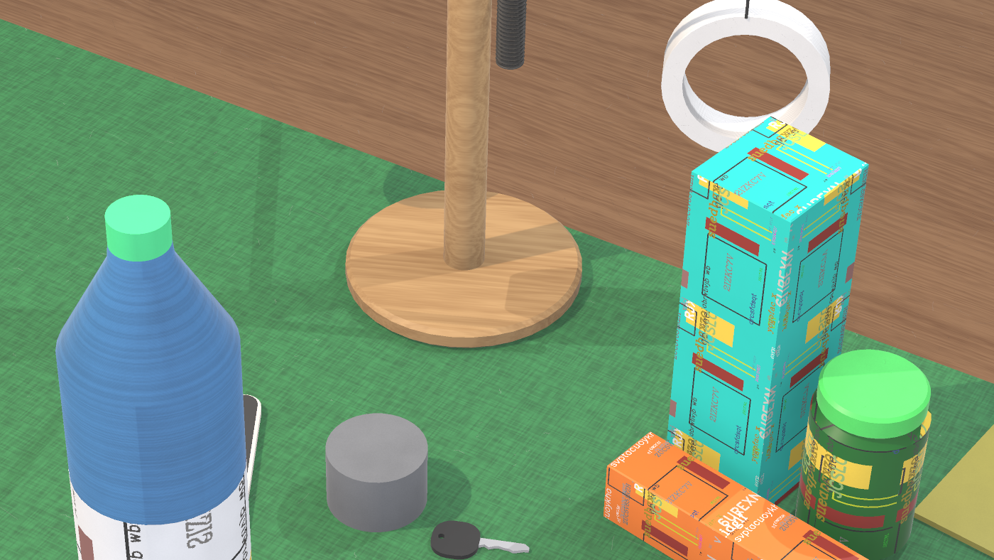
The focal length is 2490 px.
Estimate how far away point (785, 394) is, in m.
1.395
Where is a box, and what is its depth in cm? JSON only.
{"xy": [762, 300], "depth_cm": 134.7}
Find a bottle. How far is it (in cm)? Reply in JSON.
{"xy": [153, 404], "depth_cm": 116.3}
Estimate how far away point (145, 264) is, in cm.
114.7
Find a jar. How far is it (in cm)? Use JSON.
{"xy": [865, 451], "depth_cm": 136.1}
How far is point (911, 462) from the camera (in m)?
1.377
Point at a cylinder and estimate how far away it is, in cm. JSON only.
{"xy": [376, 472], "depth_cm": 141.3}
